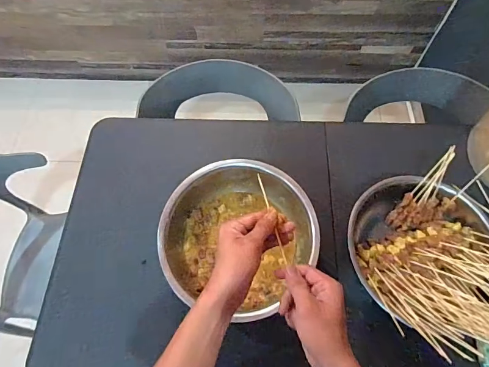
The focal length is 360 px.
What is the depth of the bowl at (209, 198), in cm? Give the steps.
Opposite edges: (156, 239), (320, 239)
True size ≈ 33.0 cm
Size in the image = 320 - 156 = 164 px
Depth = focal length × true size / size in the image = 360 × 33.0 / 164 = 72.4 cm
